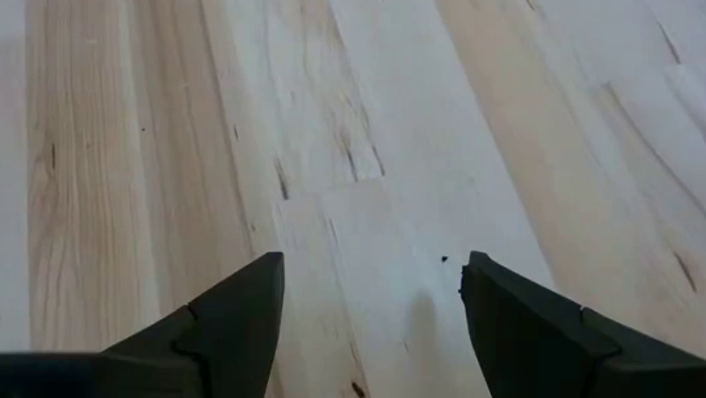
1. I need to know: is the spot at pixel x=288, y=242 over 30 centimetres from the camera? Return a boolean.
False
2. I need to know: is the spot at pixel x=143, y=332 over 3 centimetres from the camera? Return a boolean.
True
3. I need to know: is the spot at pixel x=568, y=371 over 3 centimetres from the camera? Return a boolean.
True
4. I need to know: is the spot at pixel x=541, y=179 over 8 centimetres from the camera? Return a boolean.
True
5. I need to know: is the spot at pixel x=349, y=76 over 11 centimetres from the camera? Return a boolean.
True
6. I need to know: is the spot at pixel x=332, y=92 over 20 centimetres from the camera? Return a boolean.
False
